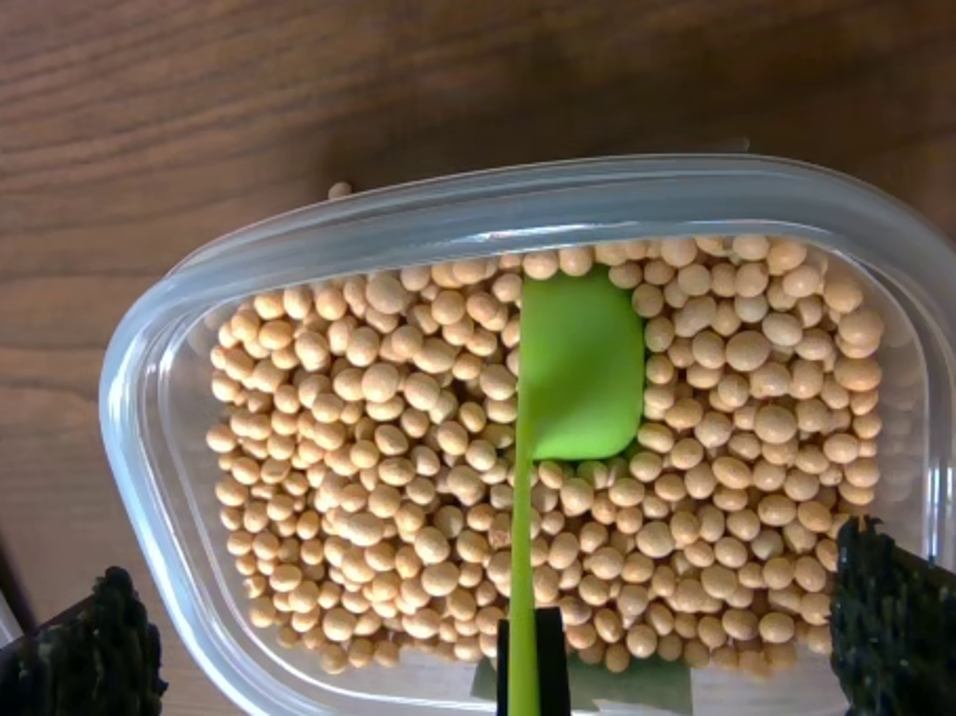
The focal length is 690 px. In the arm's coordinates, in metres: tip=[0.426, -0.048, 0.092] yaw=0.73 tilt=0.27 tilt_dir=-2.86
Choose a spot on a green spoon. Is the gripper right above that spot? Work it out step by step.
Green spoon: at (580, 413)
Spot straight below the gripper: (528, 465)
Offset right in the picture: about 0.009 m
Offset up in the picture: about 0.013 m
Picture right, in the arm's axes = (cos(yaw), sin(yaw)) = (cos(0.73), sin(0.73)) = (0.745, 0.667)
Picture up, in the arm's axes = (-sin(yaw), cos(yaw)) = (-0.667, 0.745)
Move = offset right * picture right + offset up * picture up = 0.009 * (0.745, 0.667) + 0.013 * (-0.667, 0.745) = (-0.002, 0.016) m
New position = tip + move = (0.426, -0.048) + (-0.002, 0.016) = (0.424, -0.032) m
Distance to move = sqrt((-0.002)^2 + 0.016^2) = 0.016 m
Lined up (within 0.02 m)? 0.016 < 0.02, so yes
